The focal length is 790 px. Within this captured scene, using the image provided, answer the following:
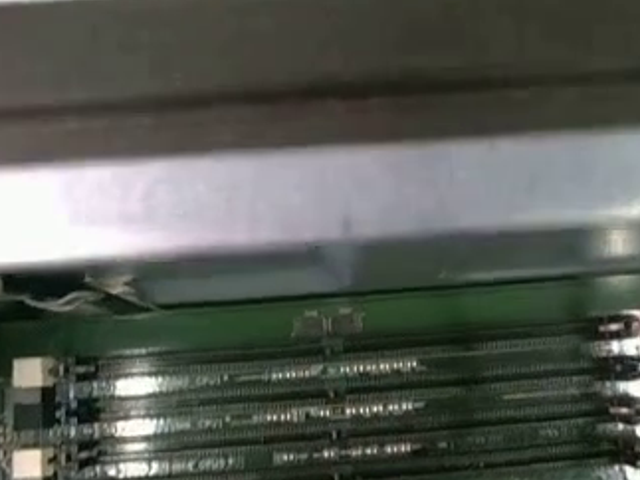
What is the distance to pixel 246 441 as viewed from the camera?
0.20m

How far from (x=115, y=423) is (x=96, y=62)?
0.16 metres

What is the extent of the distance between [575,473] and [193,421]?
0.10m

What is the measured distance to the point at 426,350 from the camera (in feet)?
0.65

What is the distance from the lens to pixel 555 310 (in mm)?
200

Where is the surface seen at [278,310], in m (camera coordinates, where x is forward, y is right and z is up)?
(0.203, -0.010, -0.018)

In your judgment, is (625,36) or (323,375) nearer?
(625,36)

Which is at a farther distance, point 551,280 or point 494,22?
point 551,280

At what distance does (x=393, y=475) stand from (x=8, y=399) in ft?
0.32

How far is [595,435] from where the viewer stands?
0.19 metres

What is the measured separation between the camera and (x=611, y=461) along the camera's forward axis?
0.19m

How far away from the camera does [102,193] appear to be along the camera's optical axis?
0.180 feet

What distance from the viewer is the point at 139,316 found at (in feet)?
0.65

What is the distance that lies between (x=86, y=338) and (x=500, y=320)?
0.11 m

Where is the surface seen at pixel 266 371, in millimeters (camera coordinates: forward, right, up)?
(200, -13, -33)

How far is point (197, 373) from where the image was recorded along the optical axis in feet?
0.66

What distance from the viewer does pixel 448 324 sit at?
200mm

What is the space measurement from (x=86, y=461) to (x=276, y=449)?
0.05 m

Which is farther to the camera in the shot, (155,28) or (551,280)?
(551,280)

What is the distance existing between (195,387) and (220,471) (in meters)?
0.02

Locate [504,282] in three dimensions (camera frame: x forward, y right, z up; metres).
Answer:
(0.201, 0.048, -0.011)
